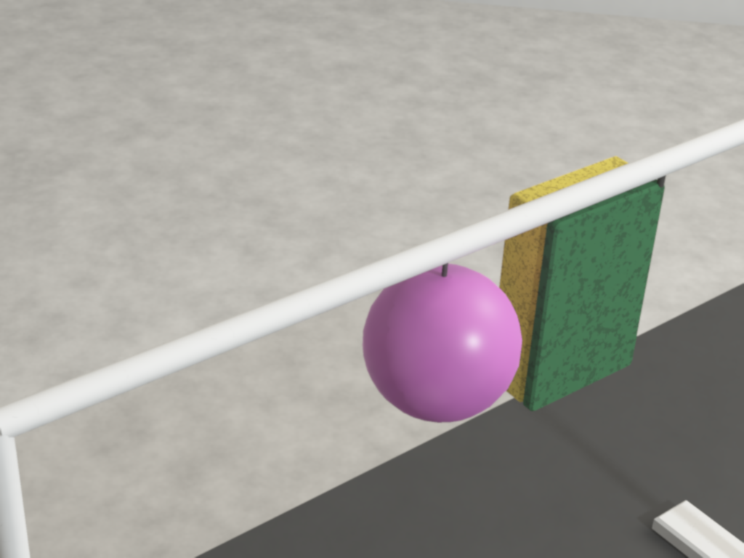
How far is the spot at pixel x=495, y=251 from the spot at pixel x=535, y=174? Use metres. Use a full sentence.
The segment joining the spot at pixel x=495, y=251 and the spot at pixel x=535, y=174 has a length of 0.28 m.
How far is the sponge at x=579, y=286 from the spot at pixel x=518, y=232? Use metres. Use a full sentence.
The segment joining the sponge at x=579, y=286 and the spot at pixel x=518, y=232 has a length of 0.06 m.
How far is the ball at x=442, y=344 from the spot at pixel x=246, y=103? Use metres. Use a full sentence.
The segment joining the ball at x=442, y=344 and the spot at pixel x=246, y=103 has a length of 2.24 m.
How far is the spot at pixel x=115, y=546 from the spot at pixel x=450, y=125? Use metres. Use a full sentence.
The segment joining the spot at pixel x=115, y=546 and the spot at pixel x=450, y=125 has a length of 1.24 m.
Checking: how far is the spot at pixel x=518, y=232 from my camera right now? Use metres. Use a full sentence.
Along the camera's viewing axis, the spot at pixel x=518, y=232 is 0.48 m out.
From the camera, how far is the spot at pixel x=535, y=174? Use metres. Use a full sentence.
In camera coordinates, the spot at pixel x=535, y=174 has a depth of 2.47 m.
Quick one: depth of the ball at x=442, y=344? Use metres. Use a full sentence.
The ball at x=442, y=344 has a depth from the camera of 0.46 m.
